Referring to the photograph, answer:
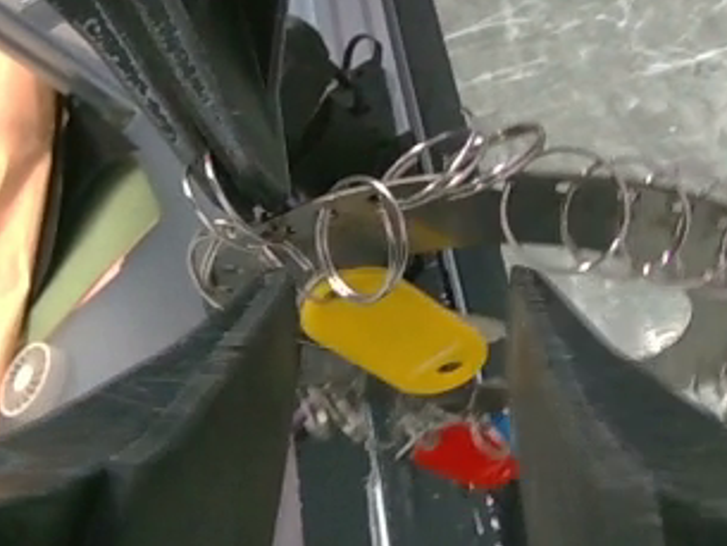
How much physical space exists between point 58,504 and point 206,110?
12.0cm

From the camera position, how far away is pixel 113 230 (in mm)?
816

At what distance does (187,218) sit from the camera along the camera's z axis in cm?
75.7

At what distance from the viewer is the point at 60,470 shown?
74mm

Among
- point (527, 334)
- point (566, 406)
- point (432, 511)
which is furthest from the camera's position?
point (432, 511)

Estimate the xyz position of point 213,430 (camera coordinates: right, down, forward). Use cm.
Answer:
(-1.4, 1.5, 9.4)

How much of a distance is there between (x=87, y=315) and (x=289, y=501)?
1.018 feet

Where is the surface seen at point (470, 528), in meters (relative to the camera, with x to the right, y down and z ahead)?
(0.053, 0.124, 0.472)

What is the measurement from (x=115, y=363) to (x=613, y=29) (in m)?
0.438

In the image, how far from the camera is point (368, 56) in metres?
0.706

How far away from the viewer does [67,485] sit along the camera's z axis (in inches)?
2.70

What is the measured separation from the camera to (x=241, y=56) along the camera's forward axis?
18.9 cm

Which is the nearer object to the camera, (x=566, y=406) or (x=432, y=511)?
(x=566, y=406)

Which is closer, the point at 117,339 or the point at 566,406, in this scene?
the point at 566,406

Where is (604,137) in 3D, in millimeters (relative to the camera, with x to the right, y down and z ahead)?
(138, -78, 526)

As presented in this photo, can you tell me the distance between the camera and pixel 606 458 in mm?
76

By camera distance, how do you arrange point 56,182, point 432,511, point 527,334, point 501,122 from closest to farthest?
point 527,334 < point 432,511 < point 501,122 < point 56,182

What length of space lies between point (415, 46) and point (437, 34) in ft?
0.063

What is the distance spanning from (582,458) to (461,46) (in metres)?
0.591

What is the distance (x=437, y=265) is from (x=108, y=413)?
481mm

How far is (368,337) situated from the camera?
0.622 feet

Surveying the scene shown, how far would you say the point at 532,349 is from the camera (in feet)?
0.361
